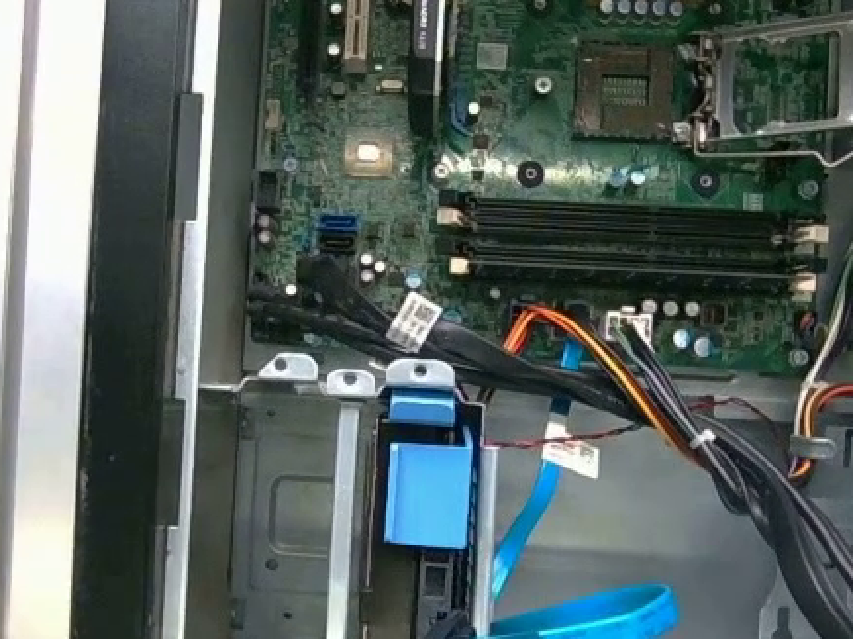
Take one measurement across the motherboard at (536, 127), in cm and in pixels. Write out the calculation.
Real span: about 24.0 cm
Edges: (261, 109), (829, 148)
Apparent span = sqrt((829 - 261)^2 + (148 - 109)^2) = 569 px
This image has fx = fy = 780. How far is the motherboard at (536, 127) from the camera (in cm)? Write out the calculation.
Depth = focal length * real span / apparent span = 780 * 24.0 / 569 = 32.9 cm
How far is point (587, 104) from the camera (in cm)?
33.5
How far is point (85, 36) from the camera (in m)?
0.369
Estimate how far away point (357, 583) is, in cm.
20.8
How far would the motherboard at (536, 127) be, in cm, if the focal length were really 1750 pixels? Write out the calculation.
Depth = focal length * real span / apparent span = 1750 * 24.0 / 569 = 73.8 cm
